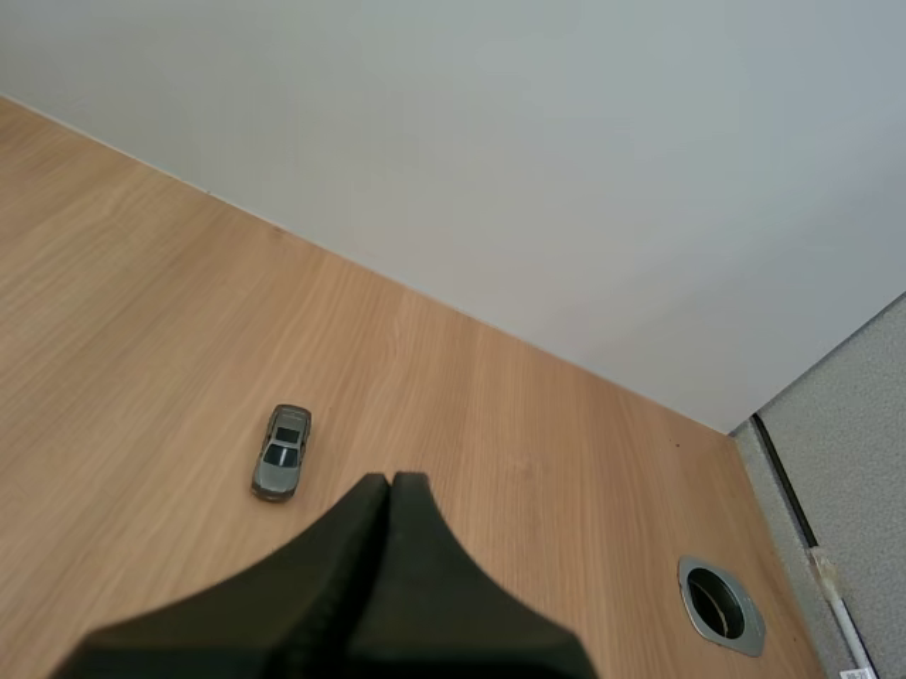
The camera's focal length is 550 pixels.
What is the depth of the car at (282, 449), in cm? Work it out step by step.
Real span: about 6.1 cm
Edge pixels: (271, 499), (292, 407)
Apparent span = sqrt((292 - 271)^2 + (499 - 407)^2) = 94 px
Depth = focal length * real span / apparent span = 550 * 6.1 / 94 = 35.7 cm
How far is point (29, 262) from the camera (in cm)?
36.9
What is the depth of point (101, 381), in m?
0.334
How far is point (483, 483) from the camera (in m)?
0.418
